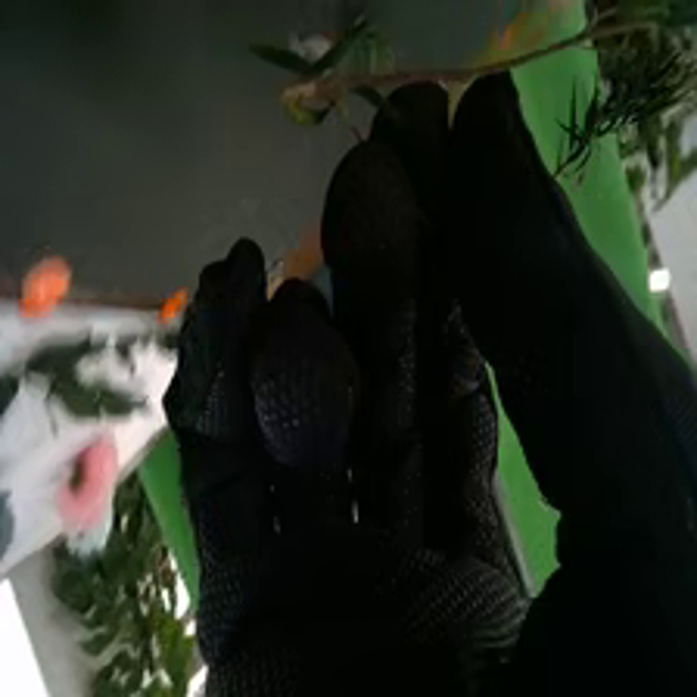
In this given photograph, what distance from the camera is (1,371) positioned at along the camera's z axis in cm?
14.6

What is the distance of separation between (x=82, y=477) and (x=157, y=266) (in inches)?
6.10

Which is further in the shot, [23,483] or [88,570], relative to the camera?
[88,570]

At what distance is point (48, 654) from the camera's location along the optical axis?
2.401m

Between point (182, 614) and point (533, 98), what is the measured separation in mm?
3221

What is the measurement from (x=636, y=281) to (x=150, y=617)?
3362 mm

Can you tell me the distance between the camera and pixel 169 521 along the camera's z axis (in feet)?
4.671

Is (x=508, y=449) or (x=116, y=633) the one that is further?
(x=116, y=633)

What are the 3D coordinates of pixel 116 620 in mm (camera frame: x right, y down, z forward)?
(-1804, 1186, 2673)

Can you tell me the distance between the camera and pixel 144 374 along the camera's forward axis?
0.254m

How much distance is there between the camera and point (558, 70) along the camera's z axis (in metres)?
1.219

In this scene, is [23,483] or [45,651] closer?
[23,483]

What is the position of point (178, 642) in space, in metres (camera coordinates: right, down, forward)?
(-1.425, 1.375, 2.875)

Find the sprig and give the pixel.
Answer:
(318, 91)

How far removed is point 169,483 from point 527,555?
145.0cm

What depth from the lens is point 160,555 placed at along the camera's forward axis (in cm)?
287.7

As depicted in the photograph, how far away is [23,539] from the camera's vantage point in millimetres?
332

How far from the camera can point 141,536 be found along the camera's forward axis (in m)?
2.684
